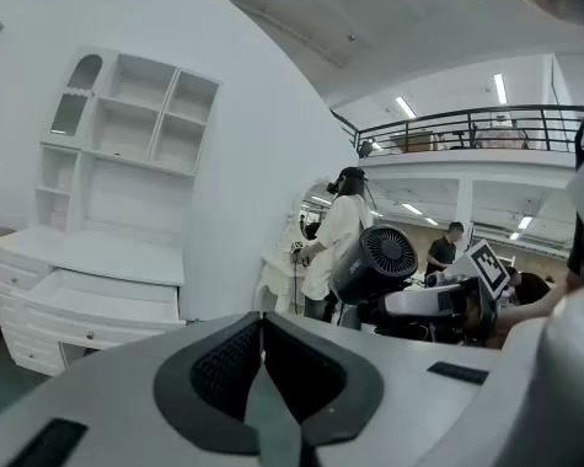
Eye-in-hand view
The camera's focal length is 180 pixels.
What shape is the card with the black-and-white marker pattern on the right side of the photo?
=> The card is square.
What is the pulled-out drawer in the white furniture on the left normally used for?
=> It is normally used for storing small items.
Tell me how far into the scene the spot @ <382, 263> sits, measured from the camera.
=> Around 195 millimetres
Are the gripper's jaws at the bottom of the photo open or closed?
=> Closed, or nearly so
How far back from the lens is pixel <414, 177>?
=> Around 3661 millimetres
